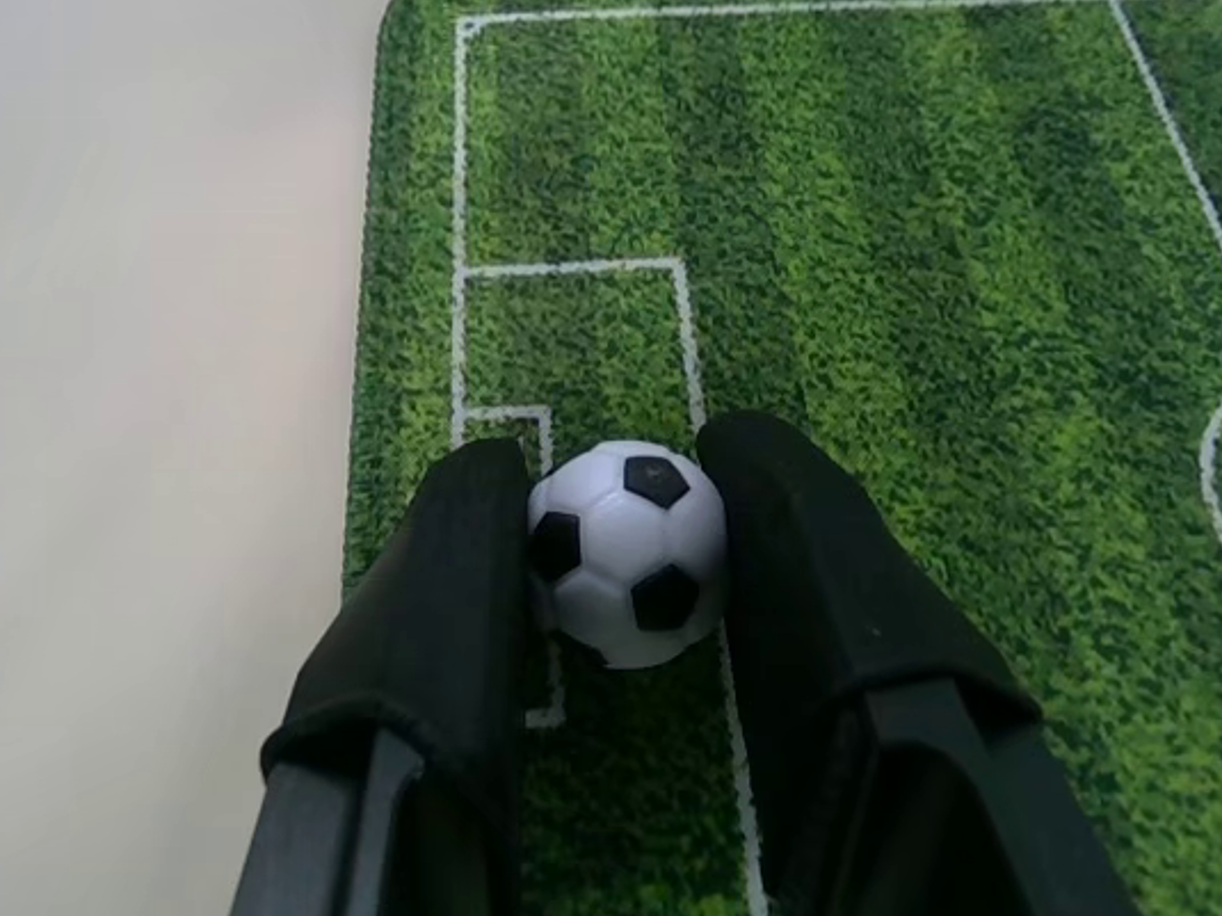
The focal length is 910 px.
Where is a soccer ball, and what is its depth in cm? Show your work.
Position in the image: (629, 549)
Endpoints: (626, 442), (626, 668)
Span in pixels = 668 - 442 = 226 px
Real span ~ 2.1 cm
Depth = focal length * real span / span in pixels = 910 * 2.1 / 226 = 8.5 cm
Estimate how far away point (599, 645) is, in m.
0.084
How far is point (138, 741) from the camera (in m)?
0.103
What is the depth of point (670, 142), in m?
0.135
